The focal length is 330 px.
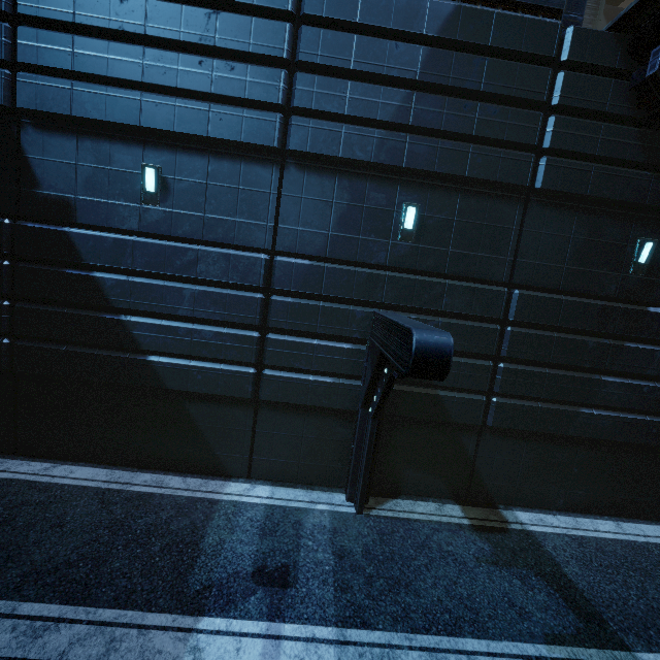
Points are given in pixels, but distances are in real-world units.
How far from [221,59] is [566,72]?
782 cm

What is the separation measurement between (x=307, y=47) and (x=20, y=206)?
757 centimetres

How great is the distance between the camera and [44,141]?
7566 millimetres

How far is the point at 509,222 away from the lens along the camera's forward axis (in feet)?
26.8

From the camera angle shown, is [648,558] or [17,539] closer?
[17,539]

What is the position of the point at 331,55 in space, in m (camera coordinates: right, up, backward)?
(0.03, 6.10, -7.33)

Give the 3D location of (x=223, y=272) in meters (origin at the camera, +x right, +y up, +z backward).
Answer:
(-2.55, 1.37, -7.88)

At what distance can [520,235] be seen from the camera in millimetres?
8273

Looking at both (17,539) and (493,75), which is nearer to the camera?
(17,539)

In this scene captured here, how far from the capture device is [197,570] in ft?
19.6

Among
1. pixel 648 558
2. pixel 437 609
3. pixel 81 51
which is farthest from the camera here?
pixel 648 558

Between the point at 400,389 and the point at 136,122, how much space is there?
8750 millimetres

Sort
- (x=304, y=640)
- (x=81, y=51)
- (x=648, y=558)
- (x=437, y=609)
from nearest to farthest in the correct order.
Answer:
1. (x=304, y=640)
2. (x=437, y=609)
3. (x=81, y=51)
4. (x=648, y=558)

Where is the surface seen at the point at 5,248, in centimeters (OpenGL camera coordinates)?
(-754, 191, -768)

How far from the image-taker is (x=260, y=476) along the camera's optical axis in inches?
348

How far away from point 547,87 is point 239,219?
7723 millimetres

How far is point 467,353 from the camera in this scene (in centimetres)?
839

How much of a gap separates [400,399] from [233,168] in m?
6.95

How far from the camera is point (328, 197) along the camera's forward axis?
7.93m

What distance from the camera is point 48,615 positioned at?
4930mm

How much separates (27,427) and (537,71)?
15.1 metres

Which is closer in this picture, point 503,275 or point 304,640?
point 304,640

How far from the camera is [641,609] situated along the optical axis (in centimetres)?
642
